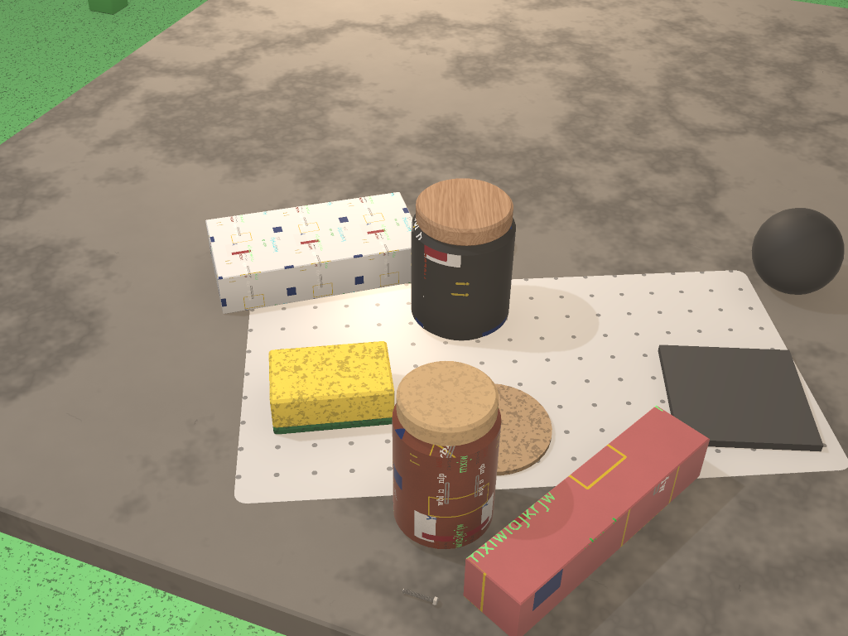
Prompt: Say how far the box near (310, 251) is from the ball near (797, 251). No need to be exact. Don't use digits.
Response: Thirty-nine centimetres

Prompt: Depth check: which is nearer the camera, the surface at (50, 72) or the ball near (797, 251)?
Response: The ball near (797, 251)

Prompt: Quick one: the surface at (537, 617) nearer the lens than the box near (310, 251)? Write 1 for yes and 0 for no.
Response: 1

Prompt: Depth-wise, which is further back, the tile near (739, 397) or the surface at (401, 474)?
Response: The tile near (739, 397)

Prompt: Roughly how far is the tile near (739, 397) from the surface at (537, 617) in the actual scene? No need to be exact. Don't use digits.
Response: Twenty-five centimetres

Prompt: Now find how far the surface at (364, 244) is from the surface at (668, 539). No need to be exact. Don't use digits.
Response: Thirty-four centimetres

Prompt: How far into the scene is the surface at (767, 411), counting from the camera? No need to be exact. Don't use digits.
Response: Seventy-two centimetres

